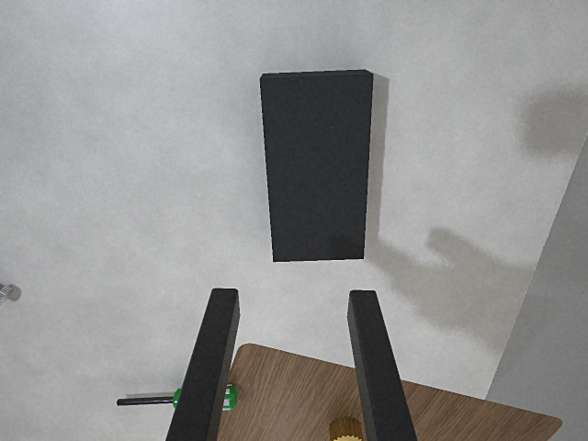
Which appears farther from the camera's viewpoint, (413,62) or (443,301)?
(443,301)

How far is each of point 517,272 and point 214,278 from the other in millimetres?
279

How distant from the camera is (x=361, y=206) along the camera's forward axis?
0.28m

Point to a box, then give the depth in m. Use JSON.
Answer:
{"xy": [317, 162], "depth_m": 0.267}

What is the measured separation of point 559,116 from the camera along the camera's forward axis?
286 mm

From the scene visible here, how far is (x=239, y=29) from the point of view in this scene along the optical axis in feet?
0.85

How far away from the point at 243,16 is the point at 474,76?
0.552 feet

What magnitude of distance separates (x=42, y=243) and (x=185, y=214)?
5.18 inches

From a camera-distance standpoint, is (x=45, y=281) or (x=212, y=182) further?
(x=45, y=281)

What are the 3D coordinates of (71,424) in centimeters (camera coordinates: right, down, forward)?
(-25.9, 23.7, 44.3)

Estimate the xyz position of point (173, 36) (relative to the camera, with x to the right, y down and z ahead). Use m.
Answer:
(-0.083, -0.126, 0.261)

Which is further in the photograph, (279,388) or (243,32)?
(279,388)

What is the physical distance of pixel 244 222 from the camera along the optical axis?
1.068ft

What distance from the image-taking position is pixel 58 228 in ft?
1.07

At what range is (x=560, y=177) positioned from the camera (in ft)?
1.01

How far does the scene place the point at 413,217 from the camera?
324 mm

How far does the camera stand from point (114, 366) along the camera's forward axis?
0.40m

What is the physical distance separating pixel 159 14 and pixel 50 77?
0.09 metres

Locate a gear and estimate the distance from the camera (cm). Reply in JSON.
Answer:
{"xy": [345, 429], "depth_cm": 42.4}
